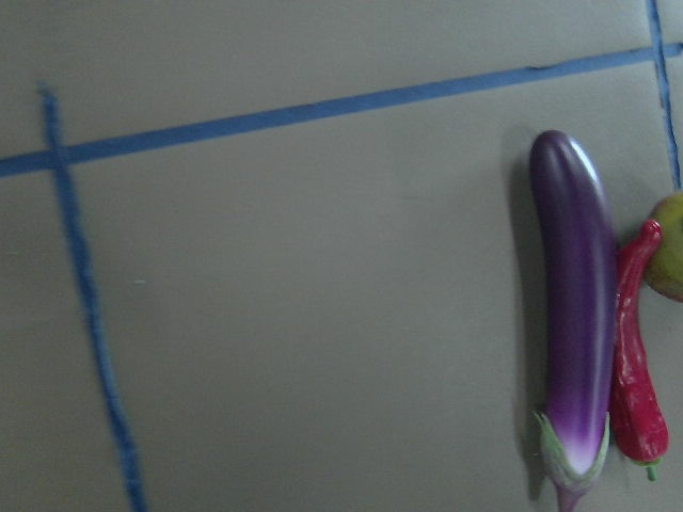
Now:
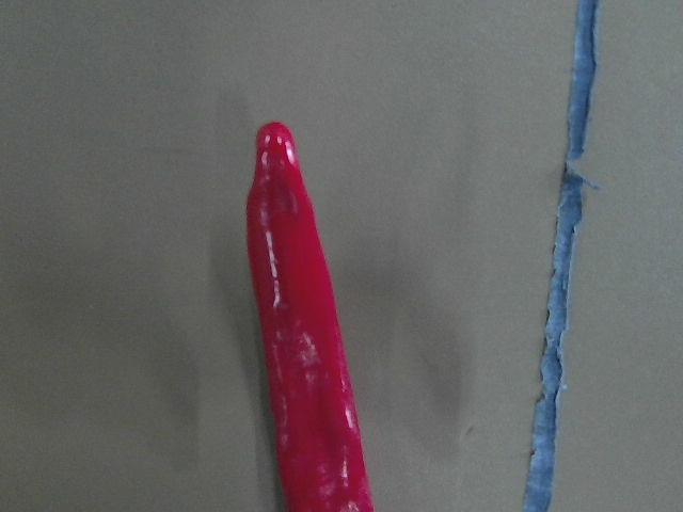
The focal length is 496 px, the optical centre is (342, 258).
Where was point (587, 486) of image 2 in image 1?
out of view
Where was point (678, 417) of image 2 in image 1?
out of view
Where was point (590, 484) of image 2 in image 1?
out of view
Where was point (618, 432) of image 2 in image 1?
out of view
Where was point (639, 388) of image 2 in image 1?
out of view
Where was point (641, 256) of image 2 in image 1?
out of view
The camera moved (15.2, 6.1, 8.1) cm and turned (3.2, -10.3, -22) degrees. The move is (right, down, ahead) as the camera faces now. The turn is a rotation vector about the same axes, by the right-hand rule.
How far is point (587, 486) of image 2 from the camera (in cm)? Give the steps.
In image 1: out of view, so can't triangulate
Depth by eye ≈ 18.2 cm
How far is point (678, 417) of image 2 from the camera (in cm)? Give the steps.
In image 1: out of view, so can't triangulate
Depth by eye ≈ 18.3 cm
